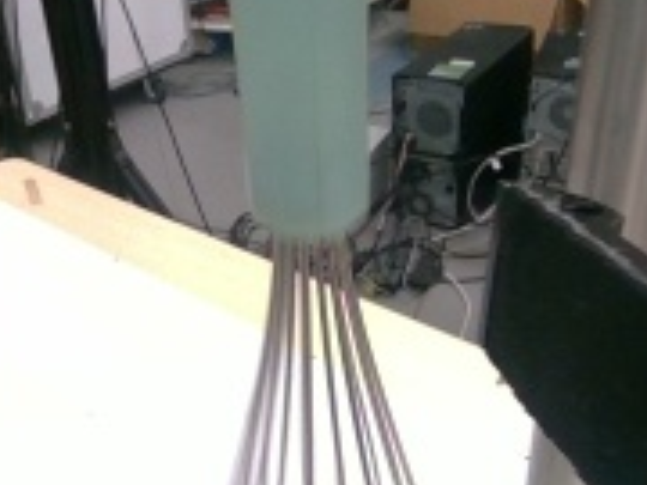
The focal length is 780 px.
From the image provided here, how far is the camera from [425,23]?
2929 mm

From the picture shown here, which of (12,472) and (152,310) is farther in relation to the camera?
(152,310)

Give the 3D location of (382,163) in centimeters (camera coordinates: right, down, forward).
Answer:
(13.3, -19.2, 195.3)

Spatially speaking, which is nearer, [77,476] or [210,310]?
[77,476]

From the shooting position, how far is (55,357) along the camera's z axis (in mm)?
520

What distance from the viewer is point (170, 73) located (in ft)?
10.008

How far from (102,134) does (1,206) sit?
952 mm

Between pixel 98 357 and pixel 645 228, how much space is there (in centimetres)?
42.6

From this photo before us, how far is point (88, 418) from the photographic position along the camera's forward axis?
47.2 centimetres

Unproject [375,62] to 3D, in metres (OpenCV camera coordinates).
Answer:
(0.178, -0.659, 2.934)

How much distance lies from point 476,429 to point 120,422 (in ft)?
0.675

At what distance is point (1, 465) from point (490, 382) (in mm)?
302

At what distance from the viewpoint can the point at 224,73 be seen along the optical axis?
9.910ft

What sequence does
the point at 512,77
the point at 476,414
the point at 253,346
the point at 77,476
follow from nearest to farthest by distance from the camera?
the point at 77,476, the point at 476,414, the point at 253,346, the point at 512,77

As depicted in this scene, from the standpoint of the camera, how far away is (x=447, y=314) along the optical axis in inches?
66.59

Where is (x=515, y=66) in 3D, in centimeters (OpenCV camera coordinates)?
(42.6, -40.5, 190.1)

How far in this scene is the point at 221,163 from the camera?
2.394 m

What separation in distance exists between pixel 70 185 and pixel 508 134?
136.9 centimetres

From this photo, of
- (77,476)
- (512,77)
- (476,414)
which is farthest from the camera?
(512,77)

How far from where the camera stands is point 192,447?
453mm

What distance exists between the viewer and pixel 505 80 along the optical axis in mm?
1869

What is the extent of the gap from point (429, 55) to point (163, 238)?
1.322m

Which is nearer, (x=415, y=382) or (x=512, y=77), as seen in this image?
(x=415, y=382)
